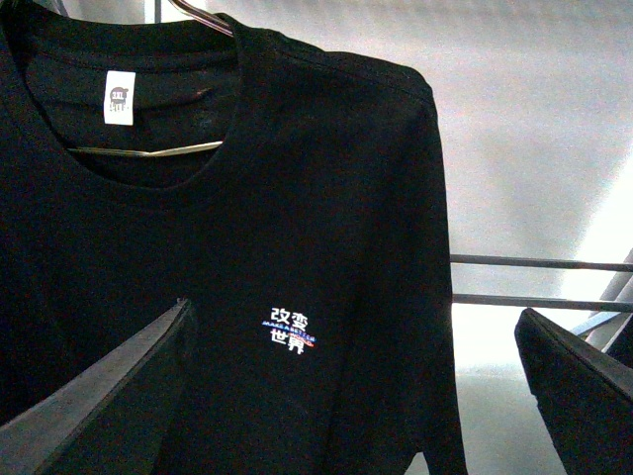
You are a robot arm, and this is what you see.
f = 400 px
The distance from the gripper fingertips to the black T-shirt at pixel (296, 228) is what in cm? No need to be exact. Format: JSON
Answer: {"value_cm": 18}
